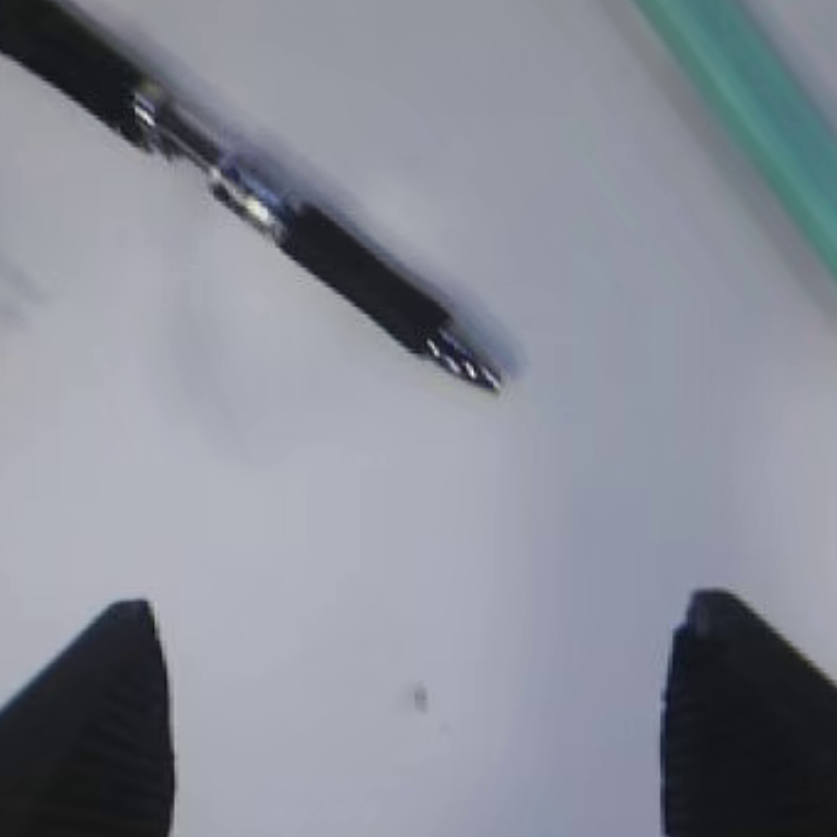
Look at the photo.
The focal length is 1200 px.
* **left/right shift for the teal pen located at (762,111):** right 6.6 centimeters
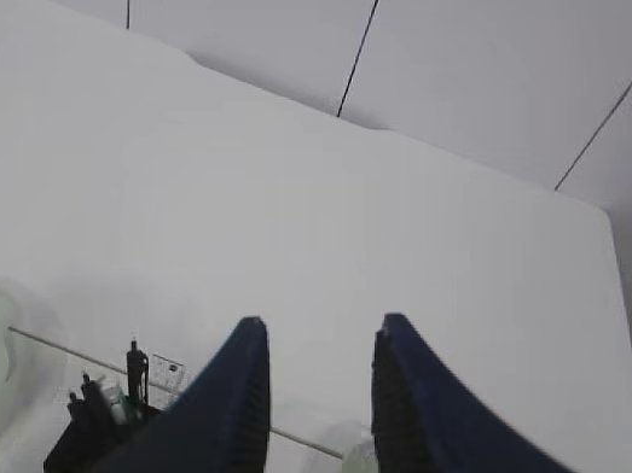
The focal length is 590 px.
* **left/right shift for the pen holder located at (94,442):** left 16.9 centimeters
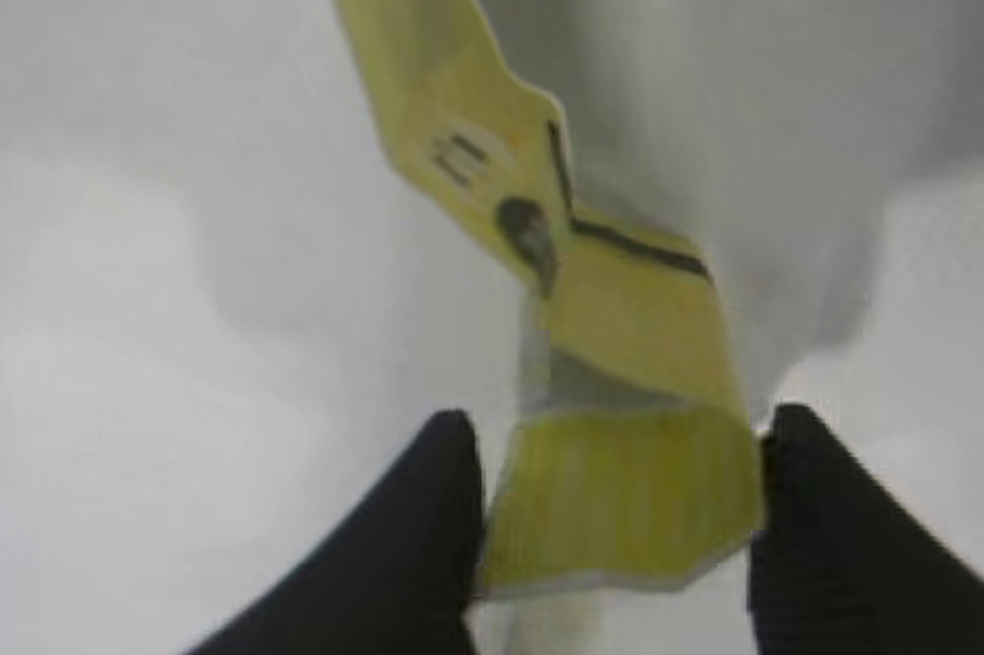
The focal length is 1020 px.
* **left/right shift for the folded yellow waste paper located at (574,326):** left 0.4 centimeters
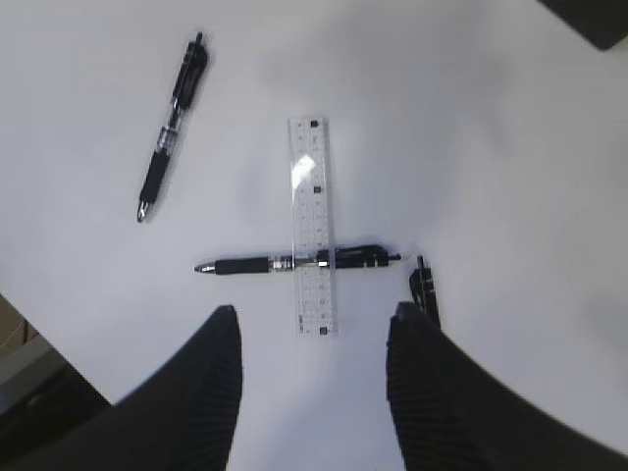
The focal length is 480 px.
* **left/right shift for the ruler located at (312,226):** right 0.4 centimeters
